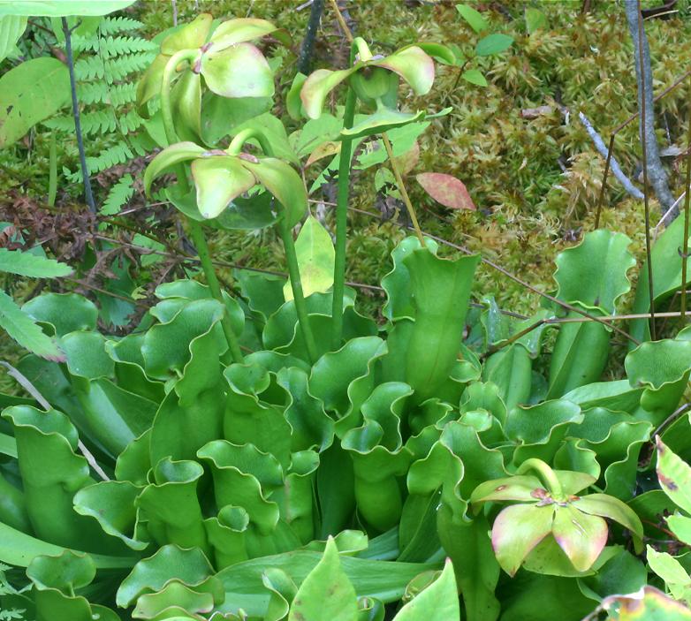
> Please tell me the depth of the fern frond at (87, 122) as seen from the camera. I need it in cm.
Its depth is about 61.8 centimetres.
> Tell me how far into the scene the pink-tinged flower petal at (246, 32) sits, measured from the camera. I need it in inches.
The pink-tinged flower petal at (246, 32) sits about 18.0 inches away.
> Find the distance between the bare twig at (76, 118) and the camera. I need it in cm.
About 58.9 centimetres from the camera.
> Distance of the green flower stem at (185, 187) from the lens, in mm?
Maybe 464 millimetres.
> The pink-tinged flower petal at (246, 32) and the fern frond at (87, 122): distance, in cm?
About 18.7 centimetres apart.
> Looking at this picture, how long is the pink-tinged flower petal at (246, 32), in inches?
About 1.1 inches.
